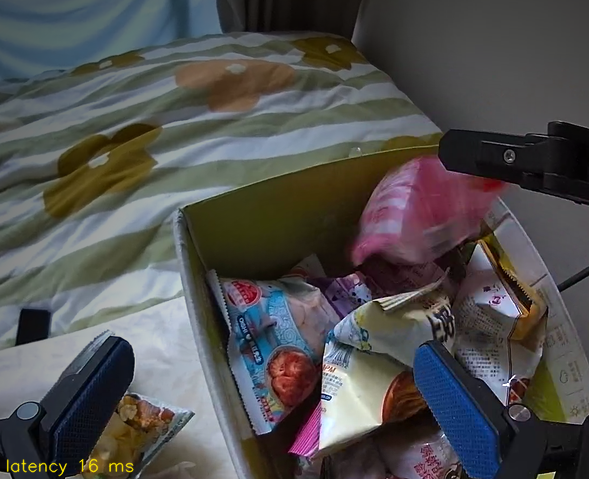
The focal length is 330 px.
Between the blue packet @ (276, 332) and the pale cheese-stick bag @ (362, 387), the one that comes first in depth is the pale cheese-stick bag.
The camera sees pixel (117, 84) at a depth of 73.5 cm.
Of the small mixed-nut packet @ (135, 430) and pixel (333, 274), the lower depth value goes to the small mixed-nut packet @ (135, 430).
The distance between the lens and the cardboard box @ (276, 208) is 25.6 cm.
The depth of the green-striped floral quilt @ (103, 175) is 59.0 cm.
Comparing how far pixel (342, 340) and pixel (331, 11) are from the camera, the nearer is pixel (342, 340).
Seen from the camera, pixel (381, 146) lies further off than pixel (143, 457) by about 55.0 cm.
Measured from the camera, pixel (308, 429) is 18.9 cm away.
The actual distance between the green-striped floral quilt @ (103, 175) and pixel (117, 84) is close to 33.2 cm.
